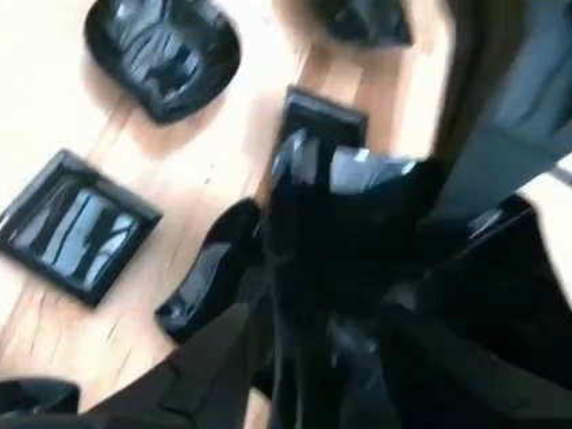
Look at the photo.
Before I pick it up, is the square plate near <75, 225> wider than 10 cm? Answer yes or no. No.
